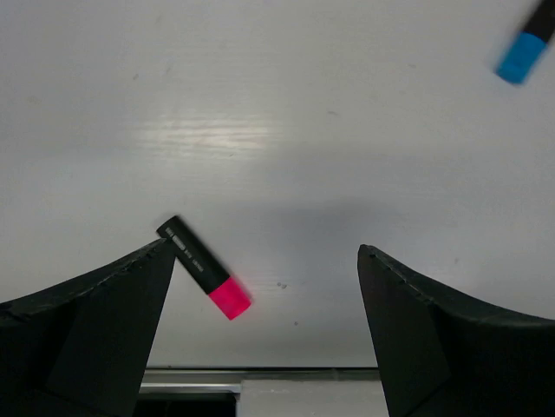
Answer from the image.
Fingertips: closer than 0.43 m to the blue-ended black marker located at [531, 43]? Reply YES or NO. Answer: YES
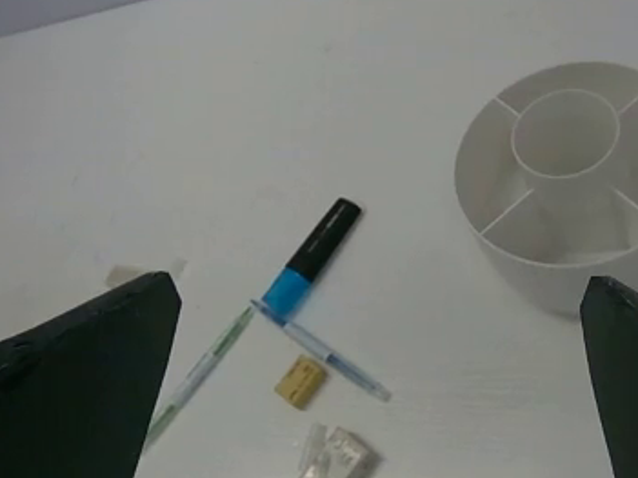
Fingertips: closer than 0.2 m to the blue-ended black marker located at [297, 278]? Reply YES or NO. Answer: NO
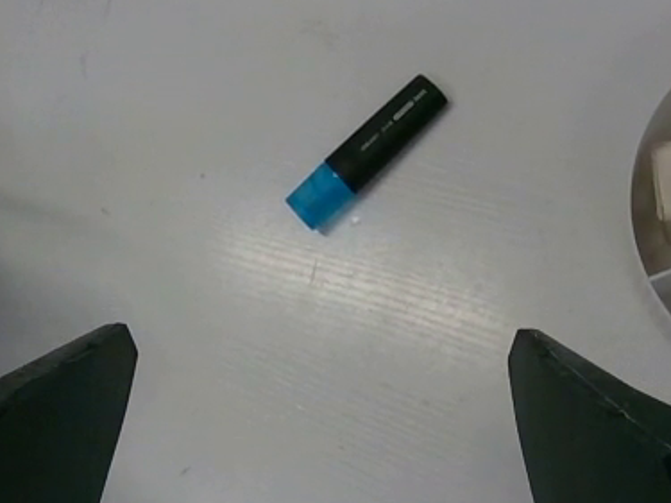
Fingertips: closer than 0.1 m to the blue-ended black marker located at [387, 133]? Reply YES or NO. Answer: NO
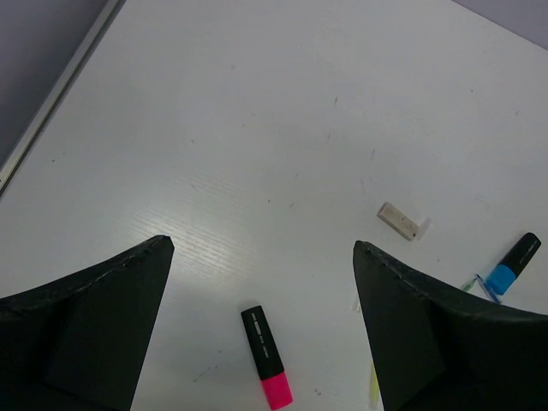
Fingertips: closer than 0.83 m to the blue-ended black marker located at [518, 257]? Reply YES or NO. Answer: YES
